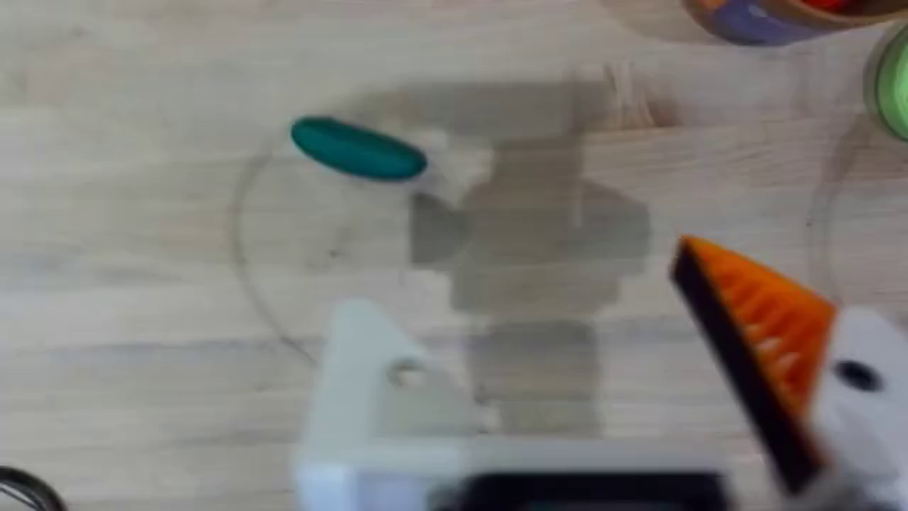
The span of the dark green vegetable located at <345, 146> along its longest direction is 9.4cm.
Side to side, the width of the dark green vegetable located at <345, 146> is about 3.3cm.
